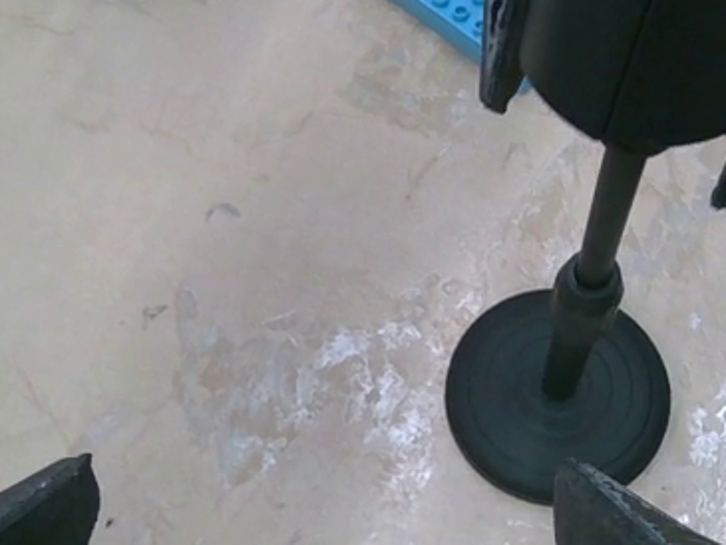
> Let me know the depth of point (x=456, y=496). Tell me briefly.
Its depth is about 413 millimetres.
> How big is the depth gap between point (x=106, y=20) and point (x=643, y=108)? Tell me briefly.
Point (x=106, y=20) is farther by 427 millimetres.
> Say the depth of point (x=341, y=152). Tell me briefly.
Estimated at 504 millimetres.
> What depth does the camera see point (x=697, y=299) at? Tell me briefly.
442 millimetres, roughly.
